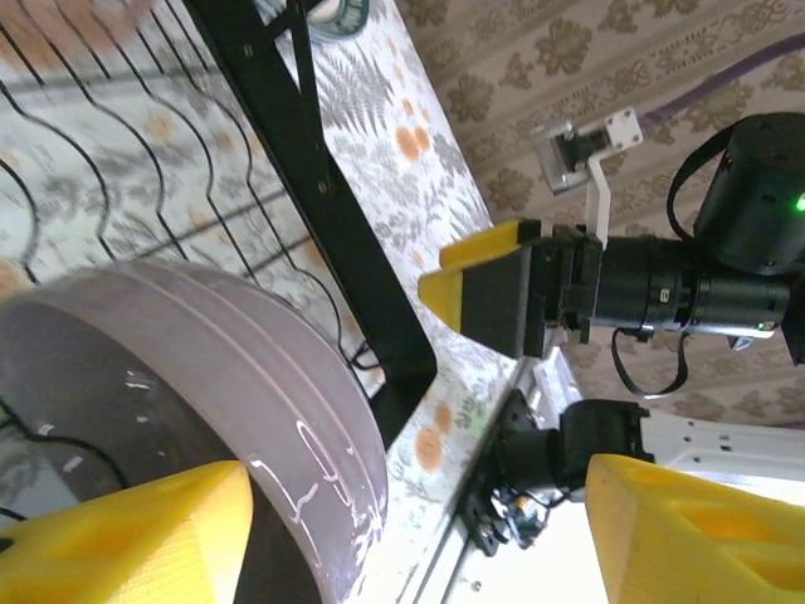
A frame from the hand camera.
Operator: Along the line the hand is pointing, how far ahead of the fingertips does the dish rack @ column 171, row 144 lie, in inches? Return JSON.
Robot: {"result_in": 9.8}
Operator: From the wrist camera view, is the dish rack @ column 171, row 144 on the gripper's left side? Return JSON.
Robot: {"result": true}
